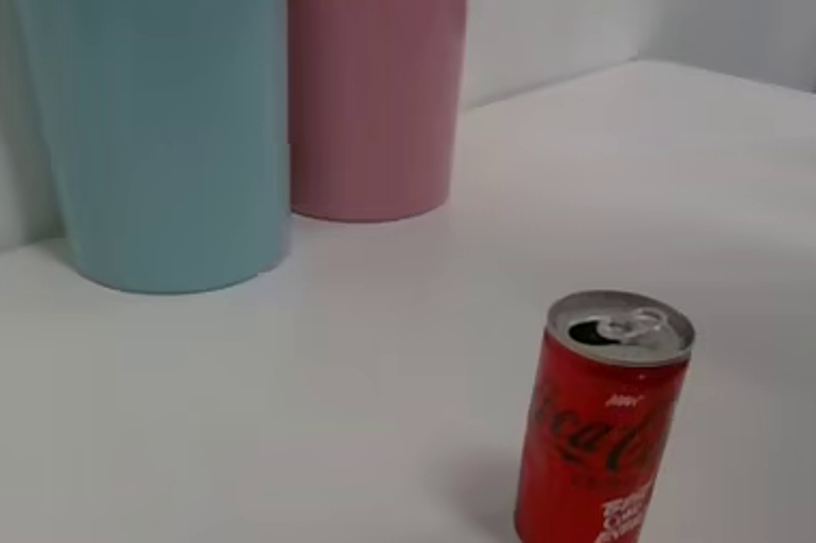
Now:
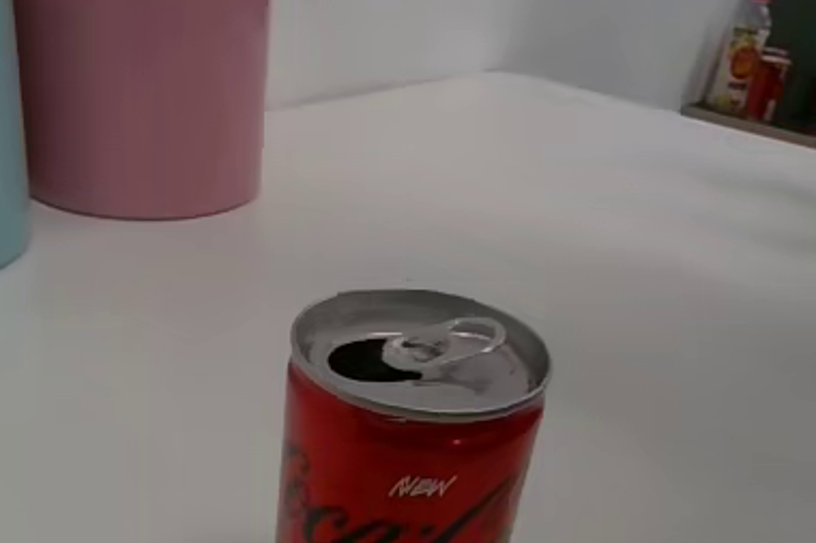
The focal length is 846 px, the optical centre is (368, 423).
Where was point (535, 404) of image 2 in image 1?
[685, 357]
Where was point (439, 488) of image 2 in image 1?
[632, 402]
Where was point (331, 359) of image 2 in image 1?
[570, 331]
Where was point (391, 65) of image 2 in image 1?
[548, 65]
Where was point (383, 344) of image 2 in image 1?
[597, 323]
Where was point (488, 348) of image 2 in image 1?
[657, 326]
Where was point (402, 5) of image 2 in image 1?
[559, 13]
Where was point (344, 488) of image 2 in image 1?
[579, 402]
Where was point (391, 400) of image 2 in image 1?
[605, 354]
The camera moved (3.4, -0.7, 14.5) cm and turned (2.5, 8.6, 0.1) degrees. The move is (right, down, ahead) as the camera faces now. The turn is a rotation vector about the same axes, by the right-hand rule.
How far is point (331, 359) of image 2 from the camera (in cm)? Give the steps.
Same point in image 1: (570, 331)
Lens distortion: small
Corrected for the turn = (570, 331) rotated by (-2.5, -8.6, -0.1) degrees = (439, 370)
Parallax in x = 439 - 331 = 108 px
Pixels from centre = 439 - 368 = 71 px
Depth = (focal length * move right - pixels from centre * move ahead) / parallax = (846 * 3.4 - 71 * 14.5) / 108 = (2876.4 - 1029.5) / 108 = 1846.9 / 108 = 17.1 cm
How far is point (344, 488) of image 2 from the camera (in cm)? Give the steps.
Same point in image 1: (579, 402)
Lens distortion: small
Corrected for the turn = (579, 402) rotated by (-2.5, -8.6, -0.1) degrees = (448, 439)
Parallax in x = 448 - 344 = 104 px
Pixels from centre = 448 - 368 = 80 px
Depth = (focal length * move right - pixels from centre * move ahead) / parallax = (846 * 3.4 - 80 * 14.5) / 104 = (2876.4 - 1160) / 104 = 1716.4 / 104 = 16.5 cm
